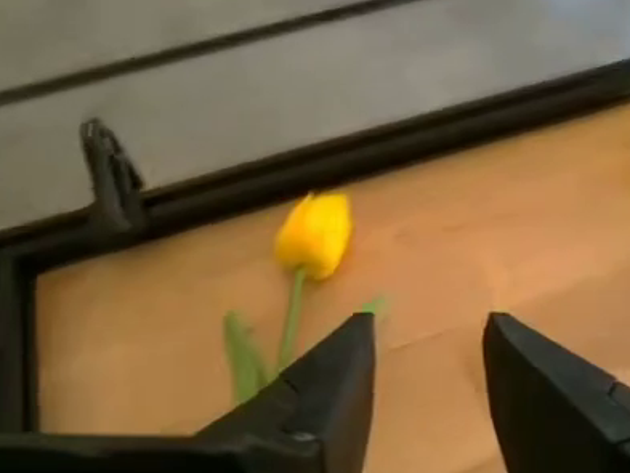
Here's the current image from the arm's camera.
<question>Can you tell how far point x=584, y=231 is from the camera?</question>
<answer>27.4 centimeters</answer>
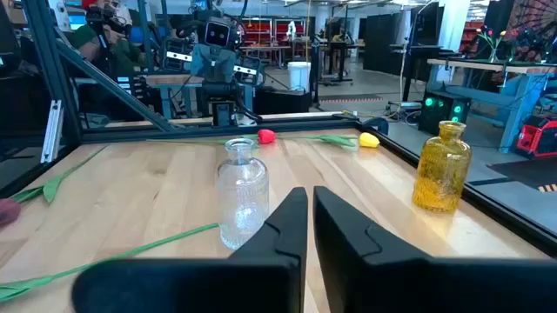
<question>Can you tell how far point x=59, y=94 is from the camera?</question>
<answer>63.1 centimeters</answer>
